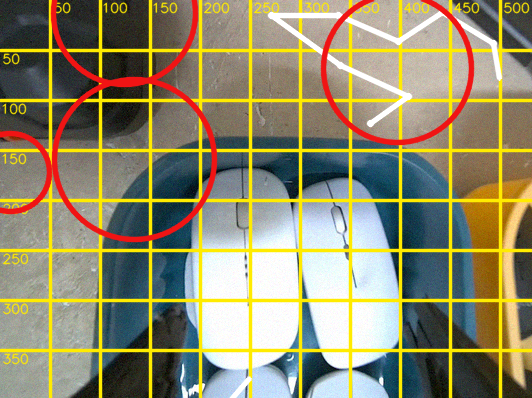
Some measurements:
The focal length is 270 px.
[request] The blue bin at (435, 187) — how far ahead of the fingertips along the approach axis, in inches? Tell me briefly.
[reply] 2 in ahead.
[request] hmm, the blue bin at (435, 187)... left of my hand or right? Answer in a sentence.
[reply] That's right.
